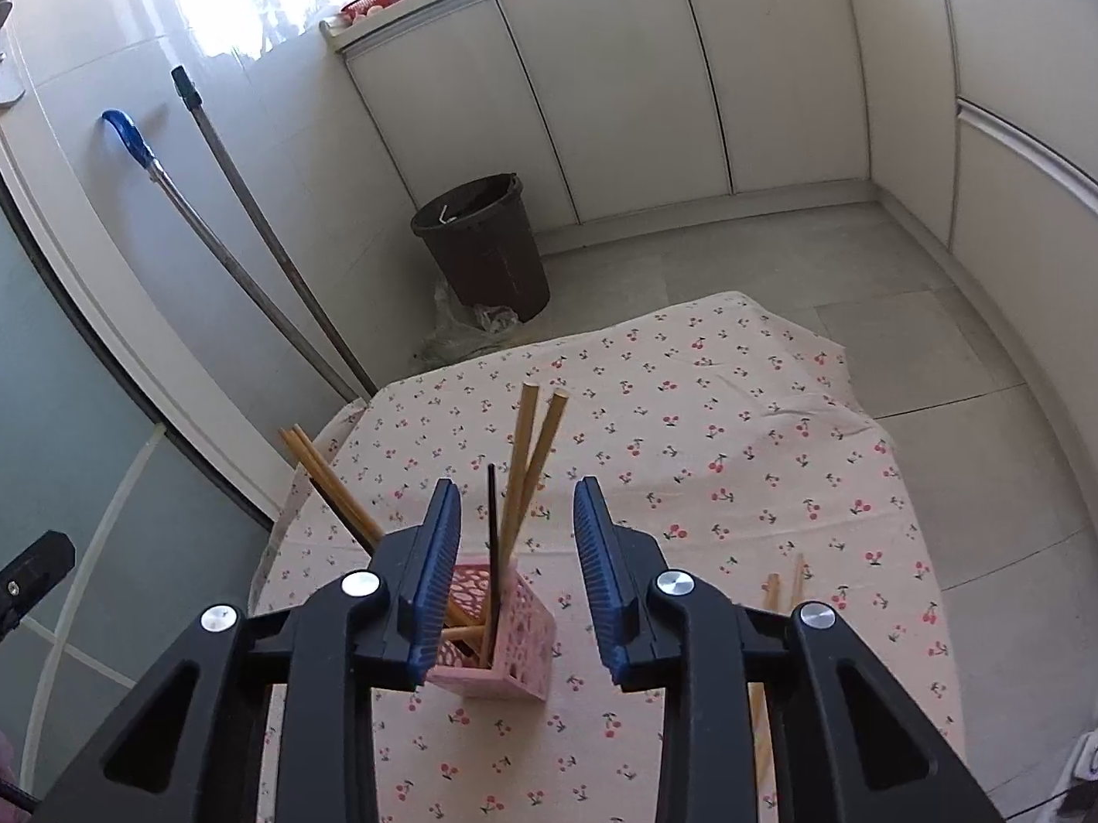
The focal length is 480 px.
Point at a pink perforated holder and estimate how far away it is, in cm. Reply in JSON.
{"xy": [502, 648], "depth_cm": 22.4}
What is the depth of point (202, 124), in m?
0.467
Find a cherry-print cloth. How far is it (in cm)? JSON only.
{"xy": [719, 455], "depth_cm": 36.2}
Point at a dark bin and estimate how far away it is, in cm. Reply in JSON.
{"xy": [487, 246], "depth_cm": 94.9}
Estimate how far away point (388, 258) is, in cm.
105.6
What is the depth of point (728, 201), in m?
1.058
